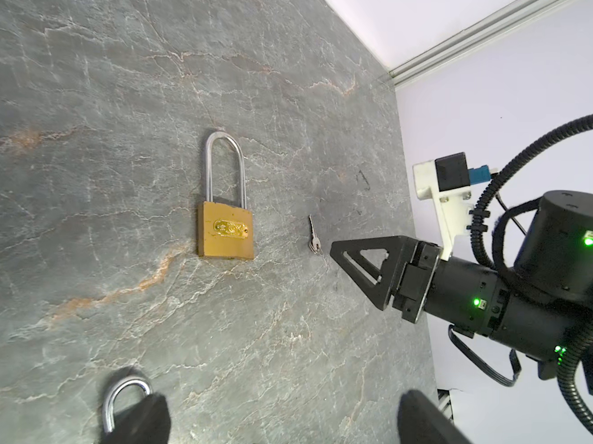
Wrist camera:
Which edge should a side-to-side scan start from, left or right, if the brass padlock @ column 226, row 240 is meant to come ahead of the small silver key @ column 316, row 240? Left
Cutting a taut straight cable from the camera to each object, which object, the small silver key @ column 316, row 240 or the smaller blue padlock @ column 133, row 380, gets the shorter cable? The smaller blue padlock
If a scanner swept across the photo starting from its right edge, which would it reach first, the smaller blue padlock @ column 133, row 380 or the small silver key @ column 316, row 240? The small silver key
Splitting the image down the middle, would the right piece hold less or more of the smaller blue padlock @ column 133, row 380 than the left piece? Less
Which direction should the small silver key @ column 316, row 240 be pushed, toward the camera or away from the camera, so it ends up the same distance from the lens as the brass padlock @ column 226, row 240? Toward the camera
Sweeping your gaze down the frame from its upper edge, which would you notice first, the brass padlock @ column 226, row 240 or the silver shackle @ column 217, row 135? The silver shackle
